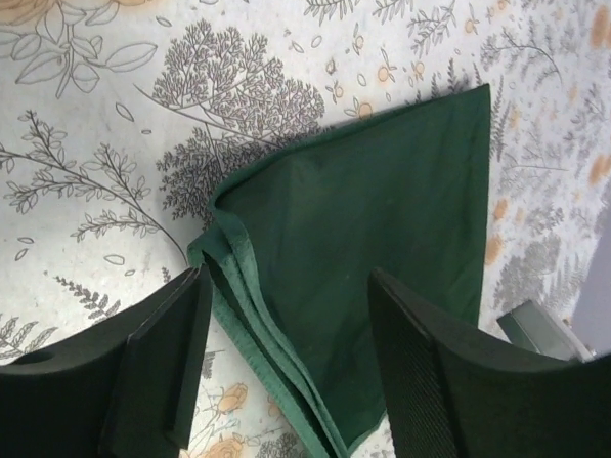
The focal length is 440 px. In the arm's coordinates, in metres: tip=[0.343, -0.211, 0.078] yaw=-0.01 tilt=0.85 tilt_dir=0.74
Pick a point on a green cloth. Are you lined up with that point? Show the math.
Green cloth: pixel (361, 201)
Spot straight below the gripper: (240, 247)
Offset right in the image ≈ 0.100 m
Offset up in the image ≈ -0.008 m (measured in the arm's xy plane; from this camera angle, the point appears above the landing spot)
Image right, in the arm's axes = (cos(yaw), sin(yaw)) = (cos(-0.01), sin(-0.01)) = (1.000, -0.010)
Image up, in the arm's axes = (-sin(yaw), cos(yaw)) = (0.010, 1.000)
Move = offset right · image right + offset up · image up = 0.100 · (1.000, -0.010) + (-0.008) · (0.010, 1.000) = (0.100, -0.009) m
New position = tip + move = (0.343, -0.211) + (0.100, -0.009) = (0.443, -0.220) m
Distance to move = √(0.100² + (-0.009)²) = 0.100 m
Lined up (within 0.02 m)? 0.100 ≥ 0.02, so no
